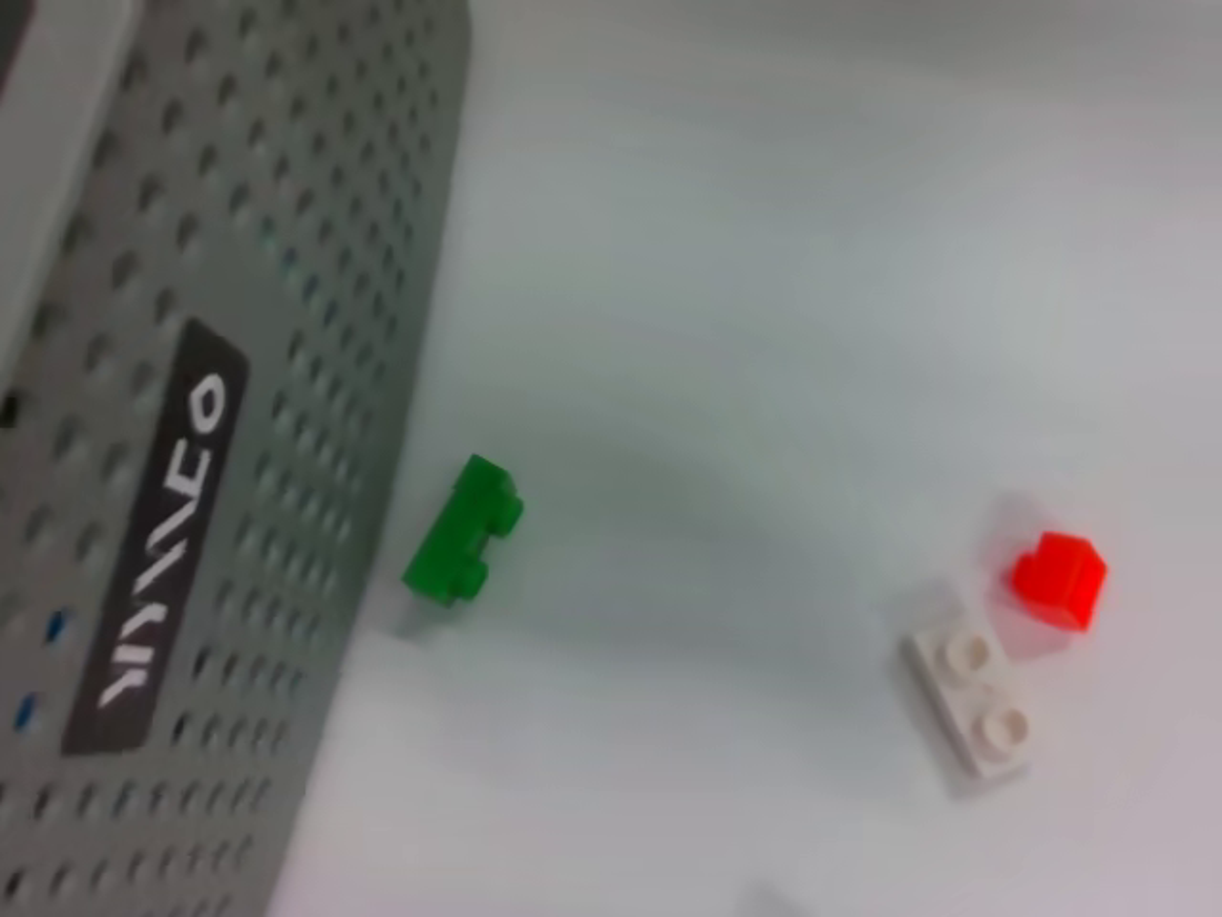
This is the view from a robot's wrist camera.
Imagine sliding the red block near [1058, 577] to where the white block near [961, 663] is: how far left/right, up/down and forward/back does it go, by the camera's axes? 0.8 inches left; 0.7 inches down; 0.0 inches forward
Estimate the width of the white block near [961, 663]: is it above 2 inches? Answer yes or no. no
